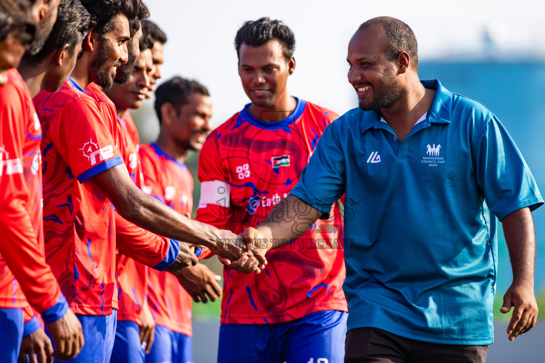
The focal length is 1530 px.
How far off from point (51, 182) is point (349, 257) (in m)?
1.77

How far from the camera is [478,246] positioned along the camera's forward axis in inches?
324

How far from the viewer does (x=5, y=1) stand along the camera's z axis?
5.61 metres

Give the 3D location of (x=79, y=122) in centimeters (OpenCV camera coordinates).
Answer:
(-100, -31, 795)

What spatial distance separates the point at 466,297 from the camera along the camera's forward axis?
8.10 meters

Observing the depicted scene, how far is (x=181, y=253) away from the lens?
9.58 meters

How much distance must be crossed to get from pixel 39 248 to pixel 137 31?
3355 millimetres

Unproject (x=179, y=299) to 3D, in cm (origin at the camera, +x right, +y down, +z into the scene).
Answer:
(-84, 106, 1370)

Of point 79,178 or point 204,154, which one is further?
point 204,154

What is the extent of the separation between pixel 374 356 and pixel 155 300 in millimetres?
5520

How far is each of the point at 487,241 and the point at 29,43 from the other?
3.38 meters

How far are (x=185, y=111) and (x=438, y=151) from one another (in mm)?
7503

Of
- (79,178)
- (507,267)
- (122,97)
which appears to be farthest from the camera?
(507,267)

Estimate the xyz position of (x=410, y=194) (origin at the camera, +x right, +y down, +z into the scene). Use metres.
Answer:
(0.75, 0.07, 8.30)

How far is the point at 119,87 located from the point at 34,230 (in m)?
6.69

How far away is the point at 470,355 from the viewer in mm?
8016

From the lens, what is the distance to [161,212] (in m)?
8.52

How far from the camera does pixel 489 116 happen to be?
8.43 meters

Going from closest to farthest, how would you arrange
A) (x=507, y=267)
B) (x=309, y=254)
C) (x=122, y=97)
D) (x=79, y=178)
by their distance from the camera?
(x=79, y=178), (x=309, y=254), (x=122, y=97), (x=507, y=267)

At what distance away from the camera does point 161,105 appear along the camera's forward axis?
16002 mm

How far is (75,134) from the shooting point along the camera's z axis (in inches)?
312

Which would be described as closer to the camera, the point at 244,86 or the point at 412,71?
the point at 412,71

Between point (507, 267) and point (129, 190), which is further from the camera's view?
point (507, 267)
